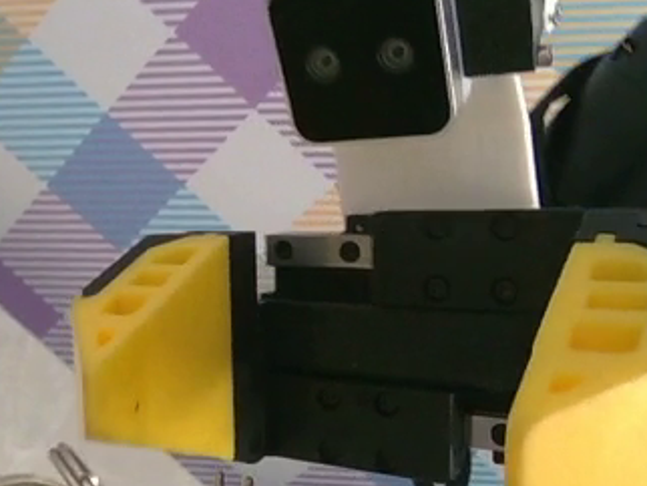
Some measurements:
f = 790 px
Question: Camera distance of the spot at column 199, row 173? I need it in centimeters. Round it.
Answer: 66 cm

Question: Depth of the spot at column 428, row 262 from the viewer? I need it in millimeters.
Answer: 196 mm

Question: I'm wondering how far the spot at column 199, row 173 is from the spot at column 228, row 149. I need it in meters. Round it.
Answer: 0.03 m

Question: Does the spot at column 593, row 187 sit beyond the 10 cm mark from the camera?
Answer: Yes

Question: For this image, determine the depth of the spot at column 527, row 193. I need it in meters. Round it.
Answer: 0.20 m

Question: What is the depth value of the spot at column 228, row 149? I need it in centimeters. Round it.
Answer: 65 cm

